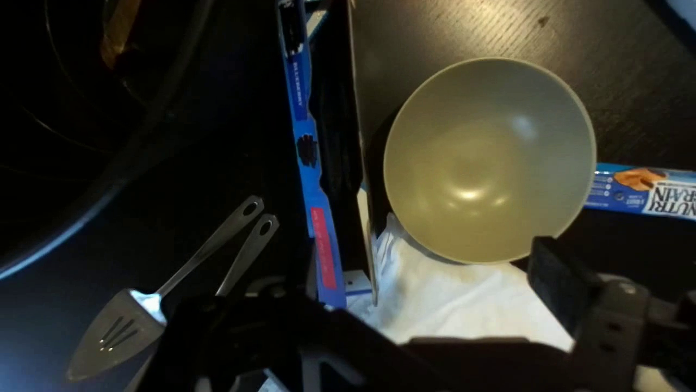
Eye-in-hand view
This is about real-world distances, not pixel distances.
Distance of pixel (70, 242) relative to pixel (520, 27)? 18.9 inches.
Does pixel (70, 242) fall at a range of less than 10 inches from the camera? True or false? False.
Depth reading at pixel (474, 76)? 12.5 inches.
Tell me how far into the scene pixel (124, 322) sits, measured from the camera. 16.6 inches.
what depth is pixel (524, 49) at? 14.0 inches.
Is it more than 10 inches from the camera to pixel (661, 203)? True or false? True.
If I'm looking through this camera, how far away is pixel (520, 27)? 13.9 inches.
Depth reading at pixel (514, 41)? 14.0 inches.
